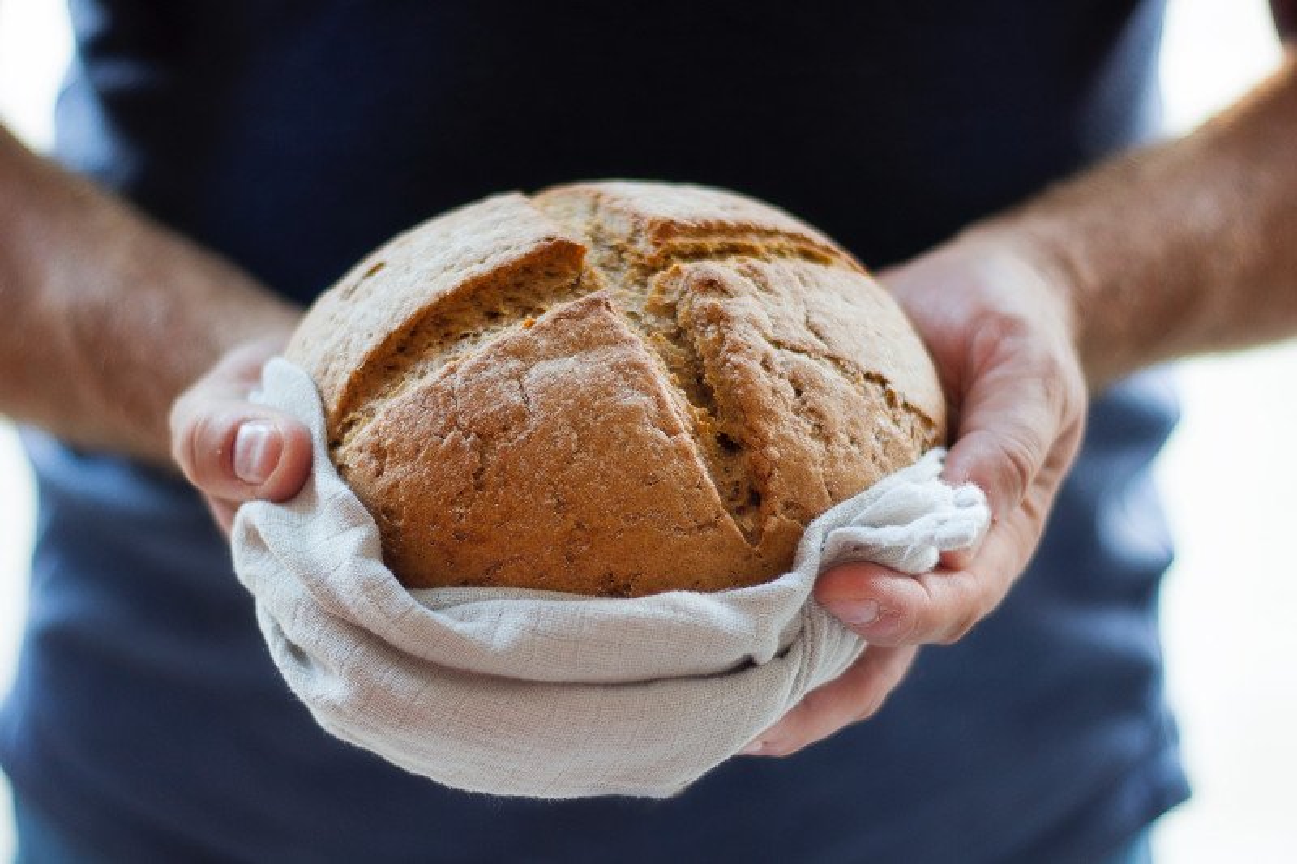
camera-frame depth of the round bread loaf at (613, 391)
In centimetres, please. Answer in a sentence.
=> The round bread loaf at (613, 391) sits 59.5 centimetres from the camera.
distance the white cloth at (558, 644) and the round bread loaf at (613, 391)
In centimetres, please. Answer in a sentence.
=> Between the white cloth at (558, 644) and the round bread loaf at (613, 391), the distance is 8.3 centimetres.
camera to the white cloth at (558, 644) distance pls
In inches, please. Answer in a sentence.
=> In camera coordinates, the white cloth at (558, 644) has a depth of 22.5 inches.
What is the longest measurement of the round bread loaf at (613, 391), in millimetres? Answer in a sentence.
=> The longest measurement of the round bread loaf at (613, 391) is around 202 millimetres.
